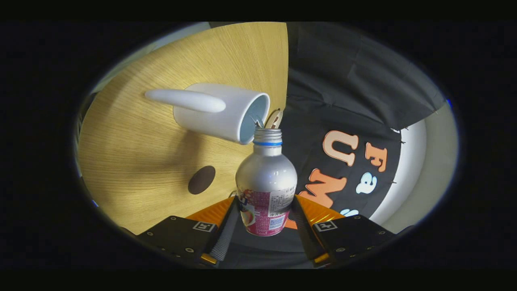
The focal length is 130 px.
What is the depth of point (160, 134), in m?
0.10
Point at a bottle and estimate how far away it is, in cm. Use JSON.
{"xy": [266, 178], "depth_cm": 10.5}
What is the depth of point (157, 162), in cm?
10.9
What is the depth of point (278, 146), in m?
0.12
